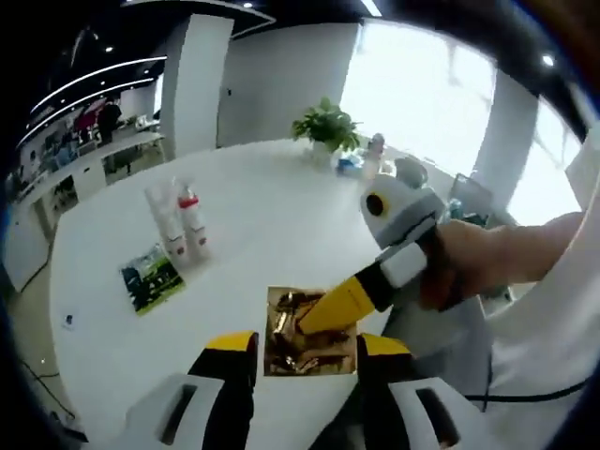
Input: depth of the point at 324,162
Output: 101.2 centimeters
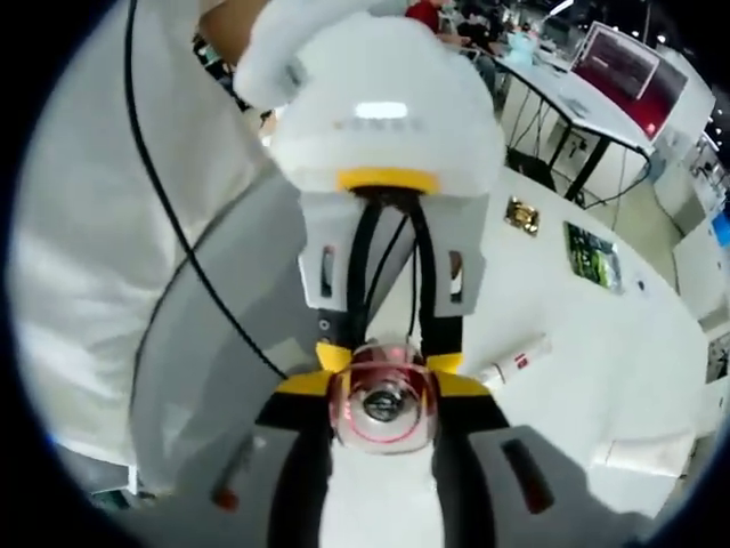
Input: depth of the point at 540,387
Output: 22.4 centimeters
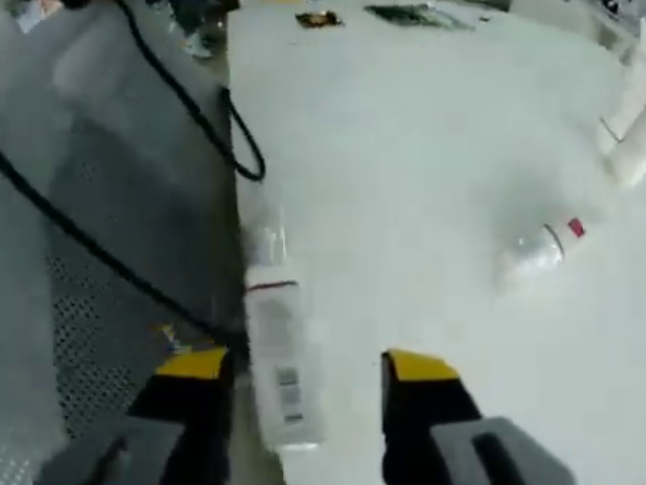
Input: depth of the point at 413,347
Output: 15.7 centimeters
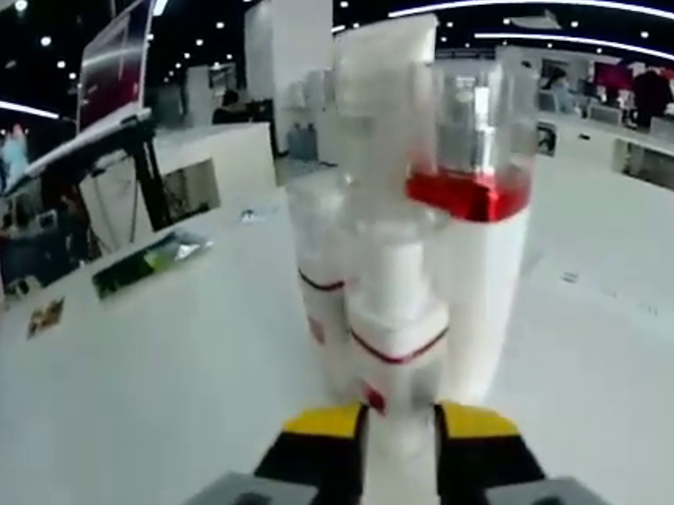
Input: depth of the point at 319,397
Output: 18.0 centimeters
